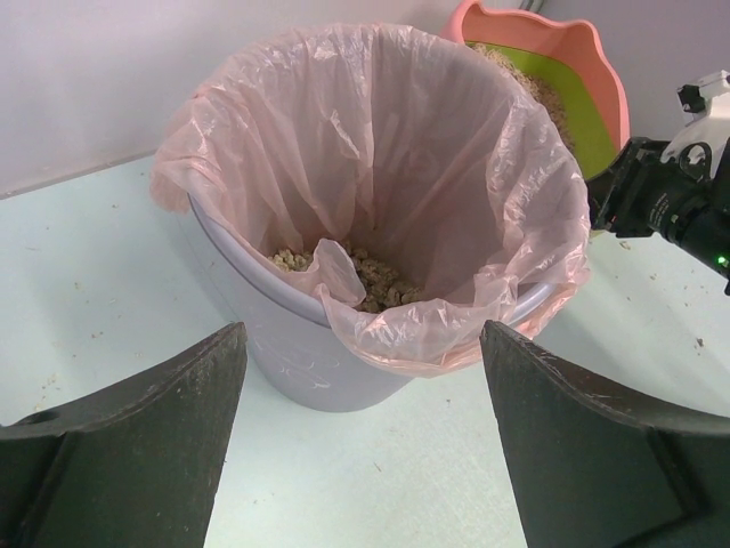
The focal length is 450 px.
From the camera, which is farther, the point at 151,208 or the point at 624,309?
the point at 624,309

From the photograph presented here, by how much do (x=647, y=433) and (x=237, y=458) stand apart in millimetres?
408

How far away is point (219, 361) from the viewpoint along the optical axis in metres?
0.124

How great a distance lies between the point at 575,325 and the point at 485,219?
29.7cm

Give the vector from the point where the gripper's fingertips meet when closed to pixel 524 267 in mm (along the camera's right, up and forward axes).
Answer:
(89, 23, 100)

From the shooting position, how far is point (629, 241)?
2.155 feet

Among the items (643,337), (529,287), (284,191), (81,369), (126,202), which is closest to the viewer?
(529,287)

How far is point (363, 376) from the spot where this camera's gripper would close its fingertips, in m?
0.173

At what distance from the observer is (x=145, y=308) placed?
1.515 feet

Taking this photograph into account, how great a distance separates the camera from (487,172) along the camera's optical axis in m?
0.313

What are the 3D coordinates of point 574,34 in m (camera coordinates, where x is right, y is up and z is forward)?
(0.303, 0.358, 0.651)

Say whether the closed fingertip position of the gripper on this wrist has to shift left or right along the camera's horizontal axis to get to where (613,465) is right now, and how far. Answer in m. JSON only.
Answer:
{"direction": "right", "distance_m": 0.042}

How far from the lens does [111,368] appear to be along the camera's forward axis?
42.6 cm

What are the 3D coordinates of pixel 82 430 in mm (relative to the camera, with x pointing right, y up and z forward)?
(-43, -23, 67)

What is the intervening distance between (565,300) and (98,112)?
1.696 ft

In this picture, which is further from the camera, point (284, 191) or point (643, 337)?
point (643, 337)

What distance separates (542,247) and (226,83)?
0.686ft

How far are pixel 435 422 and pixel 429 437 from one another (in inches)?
0.66

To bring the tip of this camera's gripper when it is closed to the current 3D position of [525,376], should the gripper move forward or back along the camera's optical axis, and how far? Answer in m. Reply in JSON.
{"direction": "back", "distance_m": 0.038}

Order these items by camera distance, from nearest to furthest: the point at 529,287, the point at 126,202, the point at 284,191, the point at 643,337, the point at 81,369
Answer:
1. the point at 529,287
2. the point at 284,191
3. the point at 81,369
4. the point at 126,202
5. the point at 643,337

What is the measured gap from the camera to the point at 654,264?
2.113ft

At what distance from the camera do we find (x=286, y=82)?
0.981ft

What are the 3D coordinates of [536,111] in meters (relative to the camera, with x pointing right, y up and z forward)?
(0.117, 0.116, 0.309)

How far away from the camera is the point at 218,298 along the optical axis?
19.05 inches

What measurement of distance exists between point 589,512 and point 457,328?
0.129 m

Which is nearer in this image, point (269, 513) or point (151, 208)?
point (269, 513)

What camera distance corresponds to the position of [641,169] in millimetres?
426
